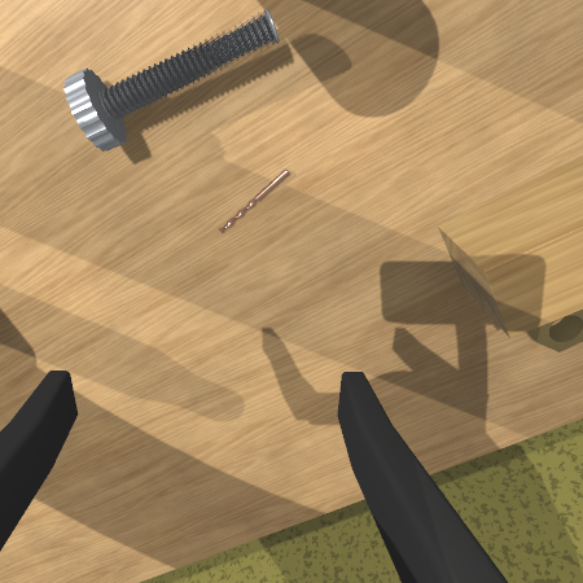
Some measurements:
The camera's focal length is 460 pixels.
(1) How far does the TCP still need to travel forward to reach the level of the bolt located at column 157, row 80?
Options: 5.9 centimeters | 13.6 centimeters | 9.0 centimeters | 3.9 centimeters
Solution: 13.6 centimeters
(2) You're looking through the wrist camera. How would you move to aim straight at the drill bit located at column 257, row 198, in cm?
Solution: 1.8 centimeters right / 1.0 centimeters up
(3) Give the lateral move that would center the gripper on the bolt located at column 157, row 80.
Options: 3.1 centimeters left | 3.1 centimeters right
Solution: 3.1 centimeters left
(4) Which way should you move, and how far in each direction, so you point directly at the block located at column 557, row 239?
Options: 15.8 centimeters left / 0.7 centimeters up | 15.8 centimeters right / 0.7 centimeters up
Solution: 15.8 centimeters right / 0.7 centimeters up
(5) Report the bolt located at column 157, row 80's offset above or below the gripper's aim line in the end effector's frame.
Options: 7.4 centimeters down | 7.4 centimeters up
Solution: 7.4 centimeters up
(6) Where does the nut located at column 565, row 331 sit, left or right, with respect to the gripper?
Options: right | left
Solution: right
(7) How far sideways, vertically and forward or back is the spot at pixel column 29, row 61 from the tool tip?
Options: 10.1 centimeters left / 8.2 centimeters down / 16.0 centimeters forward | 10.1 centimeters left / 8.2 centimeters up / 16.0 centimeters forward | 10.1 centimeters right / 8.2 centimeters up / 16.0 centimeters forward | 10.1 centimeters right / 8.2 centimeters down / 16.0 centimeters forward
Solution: 10.1 centimeters left / 8.2 centimeters up / 16.0 centimeters forward
